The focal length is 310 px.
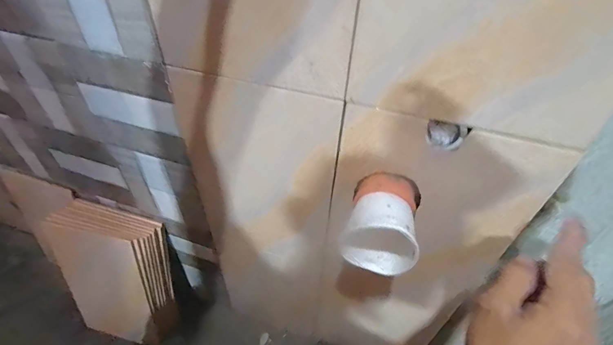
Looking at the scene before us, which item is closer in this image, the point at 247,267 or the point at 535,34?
the point at 535,34

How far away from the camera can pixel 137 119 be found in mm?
405

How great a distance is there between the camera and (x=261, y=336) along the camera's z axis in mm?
685

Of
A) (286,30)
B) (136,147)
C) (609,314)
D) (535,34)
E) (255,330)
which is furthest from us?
(255,330)

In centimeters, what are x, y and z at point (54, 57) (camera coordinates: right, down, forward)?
(-30.8, -14.1, 38.3)

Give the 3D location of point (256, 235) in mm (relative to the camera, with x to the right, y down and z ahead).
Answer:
(-79, 99, 491)

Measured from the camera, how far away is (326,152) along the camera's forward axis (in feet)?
1.110

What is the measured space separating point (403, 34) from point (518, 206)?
0.654 feet

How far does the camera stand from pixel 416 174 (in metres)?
0.319

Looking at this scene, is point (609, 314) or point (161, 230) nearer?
point (609, 314)

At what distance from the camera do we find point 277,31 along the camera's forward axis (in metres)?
0.268

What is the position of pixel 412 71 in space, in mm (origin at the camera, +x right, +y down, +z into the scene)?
(86, -82, 253)

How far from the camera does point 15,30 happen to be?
370 millimetres

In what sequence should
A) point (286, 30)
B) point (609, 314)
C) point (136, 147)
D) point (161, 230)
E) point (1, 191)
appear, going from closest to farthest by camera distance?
point (286, 30), point (609, 314), point (136, 147), point (161, 230), point (1, 191)

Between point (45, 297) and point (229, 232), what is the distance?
63.2cm

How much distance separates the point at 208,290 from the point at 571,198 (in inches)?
26.42

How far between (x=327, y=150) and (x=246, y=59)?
4.78 inches

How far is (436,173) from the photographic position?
31.1cm

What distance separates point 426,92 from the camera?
0.259 m

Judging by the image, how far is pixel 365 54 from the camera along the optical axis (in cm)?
25.9

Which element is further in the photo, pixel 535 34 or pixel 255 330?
pixel 255 330

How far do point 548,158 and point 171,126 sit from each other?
0.398 metres

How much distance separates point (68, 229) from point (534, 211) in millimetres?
705
